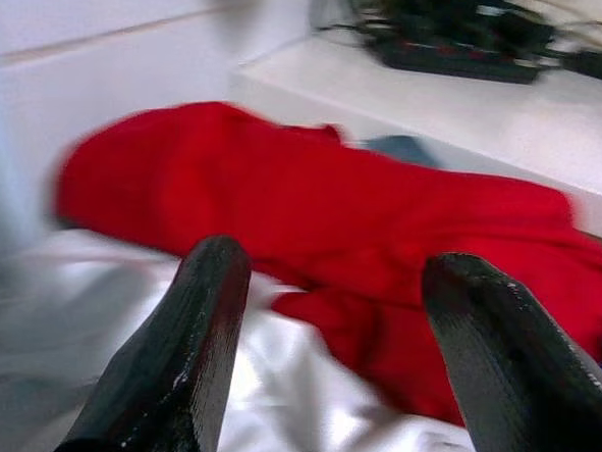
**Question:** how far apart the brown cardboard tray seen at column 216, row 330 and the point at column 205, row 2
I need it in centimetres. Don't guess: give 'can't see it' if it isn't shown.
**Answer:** can't see it

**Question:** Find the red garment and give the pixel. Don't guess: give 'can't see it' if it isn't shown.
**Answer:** column 334, row 190

